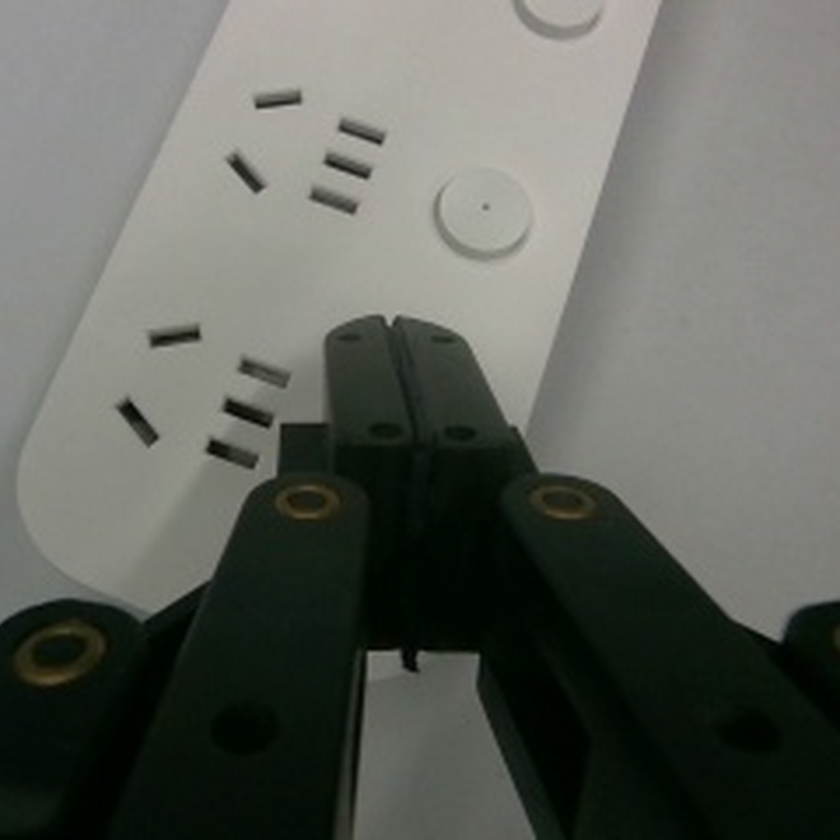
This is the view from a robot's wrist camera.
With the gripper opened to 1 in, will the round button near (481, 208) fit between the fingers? Yes
